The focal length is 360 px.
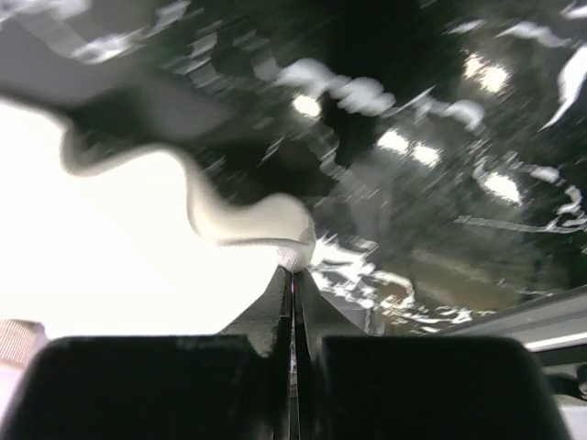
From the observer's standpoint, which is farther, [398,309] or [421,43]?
[398,309]

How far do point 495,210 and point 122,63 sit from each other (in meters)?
0.126

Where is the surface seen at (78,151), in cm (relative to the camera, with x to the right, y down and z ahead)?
(-8.8, -2.9, 14.3)

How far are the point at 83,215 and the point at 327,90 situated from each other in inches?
5.39

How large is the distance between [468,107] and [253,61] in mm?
56

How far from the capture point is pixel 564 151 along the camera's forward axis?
94 millimetres

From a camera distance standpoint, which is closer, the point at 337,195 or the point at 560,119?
the point at 560,119

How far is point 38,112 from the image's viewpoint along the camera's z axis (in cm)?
13.0

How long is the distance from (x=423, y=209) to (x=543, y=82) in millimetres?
56

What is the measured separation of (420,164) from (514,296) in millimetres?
101

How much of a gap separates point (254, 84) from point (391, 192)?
58 mm

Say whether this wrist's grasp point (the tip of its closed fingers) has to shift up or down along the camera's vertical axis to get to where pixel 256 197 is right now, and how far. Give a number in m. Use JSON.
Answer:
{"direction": "up", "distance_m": 0.030}

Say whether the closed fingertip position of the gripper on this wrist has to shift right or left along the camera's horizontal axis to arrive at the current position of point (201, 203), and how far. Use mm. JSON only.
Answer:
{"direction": "left", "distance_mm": 39}

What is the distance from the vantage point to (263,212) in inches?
5.93

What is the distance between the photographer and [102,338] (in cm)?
3.4

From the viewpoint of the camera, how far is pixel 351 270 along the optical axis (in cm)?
18.3

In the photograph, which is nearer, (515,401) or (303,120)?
(515,401)

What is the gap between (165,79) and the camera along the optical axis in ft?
0.344

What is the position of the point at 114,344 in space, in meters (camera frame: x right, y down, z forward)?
(-0.017, 0.011, 0.034)

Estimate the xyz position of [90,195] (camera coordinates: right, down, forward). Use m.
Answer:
(-0.093, -0.013, 0.160)

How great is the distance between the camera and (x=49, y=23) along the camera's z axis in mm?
97

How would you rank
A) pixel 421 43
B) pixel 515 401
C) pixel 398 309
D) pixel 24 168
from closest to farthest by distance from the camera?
1. pixel 515 401
2. pixel 421 43
3. pixel 24 168
4. pixel 398 309

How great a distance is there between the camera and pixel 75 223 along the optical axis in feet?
0.574

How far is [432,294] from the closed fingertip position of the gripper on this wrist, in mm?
83

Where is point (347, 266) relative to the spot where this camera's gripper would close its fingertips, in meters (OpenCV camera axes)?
(0.027, 0.002, 0.031)

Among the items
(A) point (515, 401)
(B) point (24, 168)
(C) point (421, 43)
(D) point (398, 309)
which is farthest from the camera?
(D) point (398, 309)

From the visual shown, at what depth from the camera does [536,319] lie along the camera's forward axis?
0.205 metres
